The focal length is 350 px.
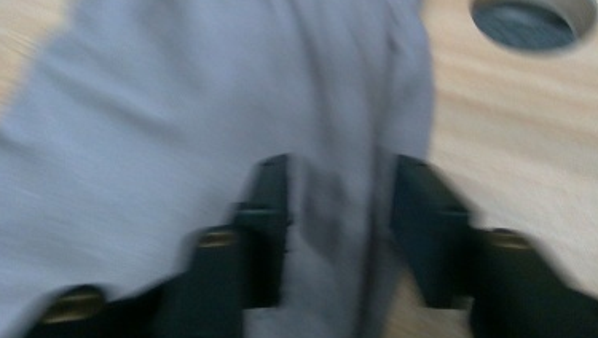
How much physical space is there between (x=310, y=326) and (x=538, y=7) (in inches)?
6.70

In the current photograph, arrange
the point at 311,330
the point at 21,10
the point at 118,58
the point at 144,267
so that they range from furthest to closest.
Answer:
the point at 21,10 → the point at 118,58 → the point at 144,267 → the point at 311,330

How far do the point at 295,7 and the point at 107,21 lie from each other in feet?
0.343

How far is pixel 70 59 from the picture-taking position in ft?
0.597

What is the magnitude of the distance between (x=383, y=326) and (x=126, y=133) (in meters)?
0.129

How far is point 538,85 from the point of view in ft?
0.441

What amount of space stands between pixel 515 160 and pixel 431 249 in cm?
7.4

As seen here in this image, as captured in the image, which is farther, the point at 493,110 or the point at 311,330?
the point at 493,110

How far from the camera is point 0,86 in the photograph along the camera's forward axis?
0.186 meters

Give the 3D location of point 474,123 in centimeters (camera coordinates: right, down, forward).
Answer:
(6.8, -1.8, 13.3)

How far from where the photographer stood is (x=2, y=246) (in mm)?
133

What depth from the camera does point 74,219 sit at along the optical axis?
133 millimetres

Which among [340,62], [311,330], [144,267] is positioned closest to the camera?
[311,330]

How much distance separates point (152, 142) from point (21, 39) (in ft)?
0.407

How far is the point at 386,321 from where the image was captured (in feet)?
0.312

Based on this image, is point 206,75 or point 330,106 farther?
point 206,75

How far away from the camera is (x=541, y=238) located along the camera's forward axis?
11.4 centimetres

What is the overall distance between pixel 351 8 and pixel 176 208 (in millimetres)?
117

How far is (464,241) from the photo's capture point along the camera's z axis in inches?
2.82

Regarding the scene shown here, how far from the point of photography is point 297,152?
0.126 meters

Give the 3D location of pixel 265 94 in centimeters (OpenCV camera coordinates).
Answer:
(-1.4, -3.1, 14.7)

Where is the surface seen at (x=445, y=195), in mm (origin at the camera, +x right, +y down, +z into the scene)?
(33, 6, 77)

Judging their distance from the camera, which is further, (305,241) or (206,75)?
(206,75)
